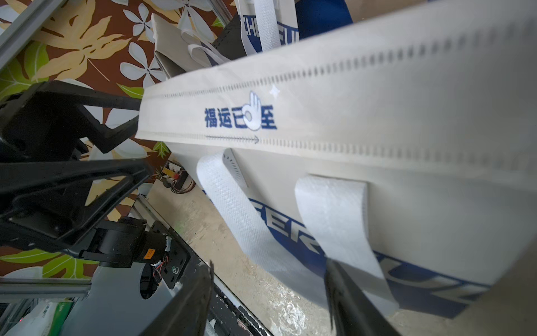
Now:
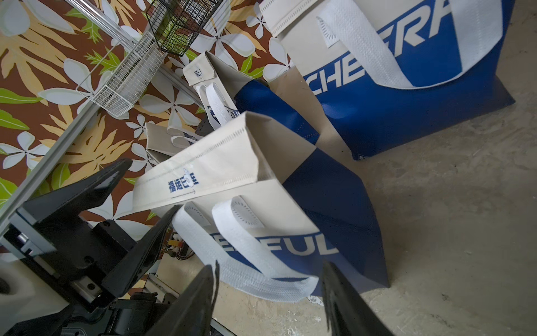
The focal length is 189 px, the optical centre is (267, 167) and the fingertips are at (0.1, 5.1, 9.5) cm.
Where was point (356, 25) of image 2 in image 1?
out of view
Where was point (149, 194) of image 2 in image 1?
[166, 119]
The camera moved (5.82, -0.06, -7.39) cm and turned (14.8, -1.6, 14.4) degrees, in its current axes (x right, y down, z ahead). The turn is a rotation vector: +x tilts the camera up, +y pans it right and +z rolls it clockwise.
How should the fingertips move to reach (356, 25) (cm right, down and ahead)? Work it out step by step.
Match in image 1: out of view, so can't triangulate
Depth ≈ 17.4 cm
Right of the camera ≈ 8.2 cm
Down from the camera ≈ -12.2 cm
Offset = (right, down, depth) - fingertips = (8.2, -12.2, 17.4) - (0.1, 5.1, 9.5) = (8.1, -17.3, 7.9) cm
Between the fingers? no
